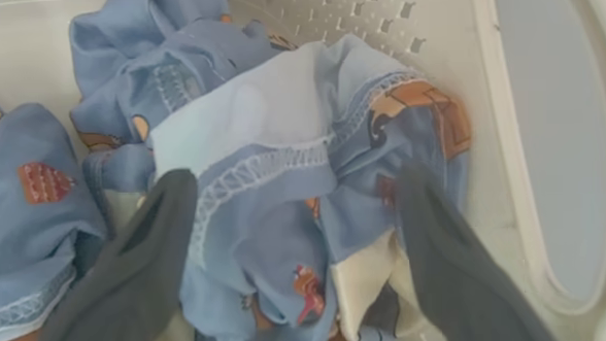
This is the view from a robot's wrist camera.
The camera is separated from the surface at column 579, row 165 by 9.9 inches.
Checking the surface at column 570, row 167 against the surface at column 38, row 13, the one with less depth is the surface at column 38, row 13.
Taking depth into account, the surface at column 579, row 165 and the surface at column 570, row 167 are 0.2 inches apart.
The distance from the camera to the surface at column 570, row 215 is 9.8 inches.
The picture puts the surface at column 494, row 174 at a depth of 4.3 inches.
